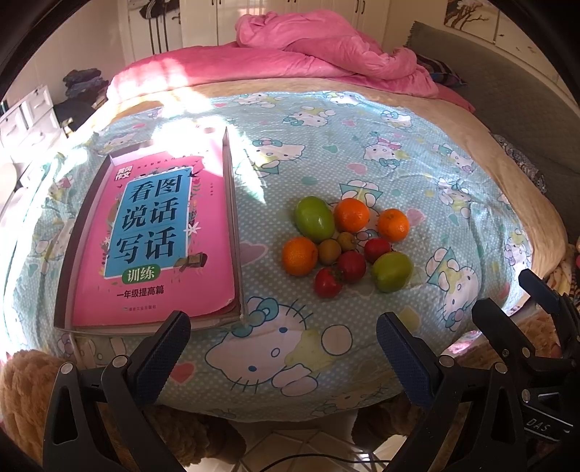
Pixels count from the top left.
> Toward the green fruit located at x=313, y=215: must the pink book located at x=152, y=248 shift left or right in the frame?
right
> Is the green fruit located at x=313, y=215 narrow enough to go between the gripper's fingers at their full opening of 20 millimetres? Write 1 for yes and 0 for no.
0
